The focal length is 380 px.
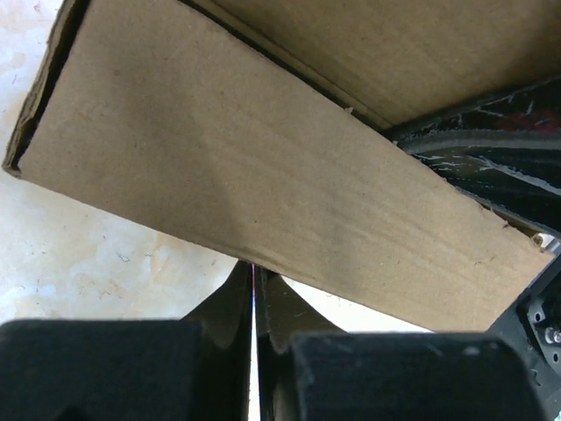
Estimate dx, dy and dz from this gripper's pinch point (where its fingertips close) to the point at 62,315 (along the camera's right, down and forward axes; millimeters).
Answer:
(-92, 30, 21)

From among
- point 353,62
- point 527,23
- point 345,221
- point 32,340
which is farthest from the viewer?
point 345,221

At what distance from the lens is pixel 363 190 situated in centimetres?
11.1

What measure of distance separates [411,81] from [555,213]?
5.1 centimetres

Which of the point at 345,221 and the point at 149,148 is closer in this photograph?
the point at 149,148

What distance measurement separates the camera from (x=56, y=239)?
171mm

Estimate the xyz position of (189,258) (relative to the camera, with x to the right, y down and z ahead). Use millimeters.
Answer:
(-49, 26, 200)

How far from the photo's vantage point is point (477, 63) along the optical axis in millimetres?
80

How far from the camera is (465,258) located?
138 millimetres

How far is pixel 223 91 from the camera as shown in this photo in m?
0.086

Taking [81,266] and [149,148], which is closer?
[149,148]

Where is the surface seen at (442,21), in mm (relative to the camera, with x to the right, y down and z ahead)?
(31, -36, 74)

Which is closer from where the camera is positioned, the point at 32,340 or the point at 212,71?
the point at 32,340

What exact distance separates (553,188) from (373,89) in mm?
46

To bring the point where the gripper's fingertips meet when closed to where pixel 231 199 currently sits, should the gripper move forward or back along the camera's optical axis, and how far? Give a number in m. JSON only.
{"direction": "back", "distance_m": 0.051}

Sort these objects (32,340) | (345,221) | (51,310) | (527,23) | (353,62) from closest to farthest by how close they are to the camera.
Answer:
(32,340) < (527,23) < (353,62) < (345,221) < (51,310)

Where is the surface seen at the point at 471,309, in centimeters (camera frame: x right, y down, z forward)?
(7.3, 3.8, 15.0)

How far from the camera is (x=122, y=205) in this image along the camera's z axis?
88 millimetres

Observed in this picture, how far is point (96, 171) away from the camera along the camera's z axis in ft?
0.272

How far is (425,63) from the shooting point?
0.084 meters

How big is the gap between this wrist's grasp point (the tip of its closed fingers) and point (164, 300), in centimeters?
7.3

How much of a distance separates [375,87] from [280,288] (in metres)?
0.057

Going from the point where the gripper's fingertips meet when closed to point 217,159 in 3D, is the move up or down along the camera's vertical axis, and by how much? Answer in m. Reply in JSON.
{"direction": "up", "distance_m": 0.032}

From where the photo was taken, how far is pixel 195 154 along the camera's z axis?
9.0cm

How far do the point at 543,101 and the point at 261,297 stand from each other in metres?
0.072

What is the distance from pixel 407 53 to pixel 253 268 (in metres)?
0.074

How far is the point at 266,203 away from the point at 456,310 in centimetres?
9.3
